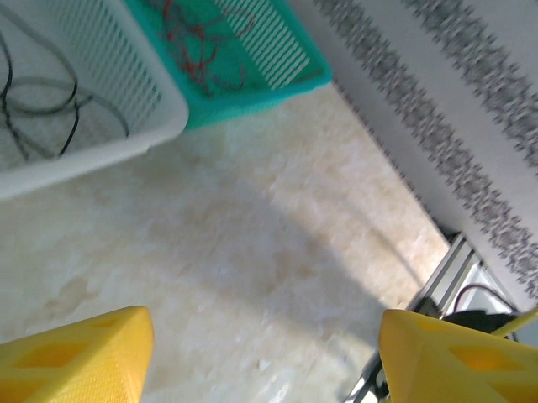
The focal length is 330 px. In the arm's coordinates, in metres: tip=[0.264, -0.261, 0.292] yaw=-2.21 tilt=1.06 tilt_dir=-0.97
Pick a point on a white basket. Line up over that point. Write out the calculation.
White basket: at (96, 33)
Spot straight below the gripper: (115, 368)
Gap right in the image ≈ -0.103 m
Gap up in the image ≈ 0.333 m
Image right, in the arm's axes = (cos(yaw), sin(yaw)) = (cos(-2.21), sin(-2.21)) = (-0.597, -0.803)
Image up, in the arm's axes = (-sin(yaw), cos(yaw)) = (0.803, -0.597)
Move = gap right * image right + gap up * image up = -0.103 * (-0.597, -0.803) + 0.333 * (0.803, -0.597) = (0.329, -0.116) m
New position = tip + move = (0.264, -0.261) + (0.329, -0.116) = (0.593, -0.377) m
Distance to move = sqrt(0.329^2 + (-0.116)^2) = 0.349 m
Lined up before the move (within 0.02 m)? 0.349 >= 0.02, so no
